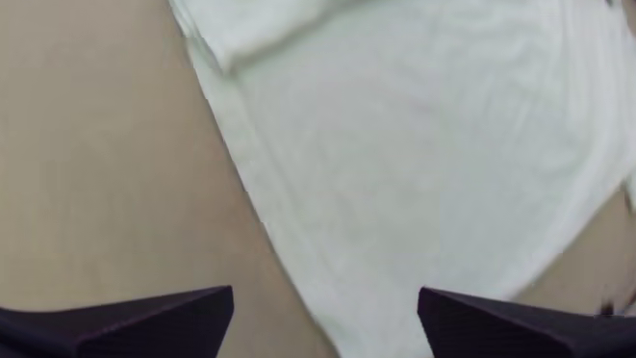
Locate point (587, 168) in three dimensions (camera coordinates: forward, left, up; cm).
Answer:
(27.4, -29.2, 2.0)

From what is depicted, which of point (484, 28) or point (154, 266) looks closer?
point (154, 266)

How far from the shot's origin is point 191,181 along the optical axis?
20.4cm

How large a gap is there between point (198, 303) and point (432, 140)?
20.5cm

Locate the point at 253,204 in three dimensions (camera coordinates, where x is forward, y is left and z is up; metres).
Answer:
(0.210, 0.041, -0.016)

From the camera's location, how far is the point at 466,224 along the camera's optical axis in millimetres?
238

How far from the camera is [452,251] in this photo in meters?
0.235

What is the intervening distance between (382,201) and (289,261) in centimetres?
7.5

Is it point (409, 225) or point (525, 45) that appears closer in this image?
point (409, 225)

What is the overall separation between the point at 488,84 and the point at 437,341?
235mm

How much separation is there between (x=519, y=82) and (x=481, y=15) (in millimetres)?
70

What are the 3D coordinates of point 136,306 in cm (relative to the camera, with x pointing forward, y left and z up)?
(6.4, 4.2, -2.8)

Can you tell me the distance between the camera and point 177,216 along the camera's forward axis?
0.200 meters

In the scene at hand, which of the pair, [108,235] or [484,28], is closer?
[108,235]

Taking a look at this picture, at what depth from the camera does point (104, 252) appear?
0.619 ft

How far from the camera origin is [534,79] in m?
0.263

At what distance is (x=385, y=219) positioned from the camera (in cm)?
22.6

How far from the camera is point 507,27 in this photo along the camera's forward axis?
0.260 meters

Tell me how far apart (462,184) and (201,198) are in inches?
7.45

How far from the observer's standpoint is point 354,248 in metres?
0.220

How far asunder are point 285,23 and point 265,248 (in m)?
0.157
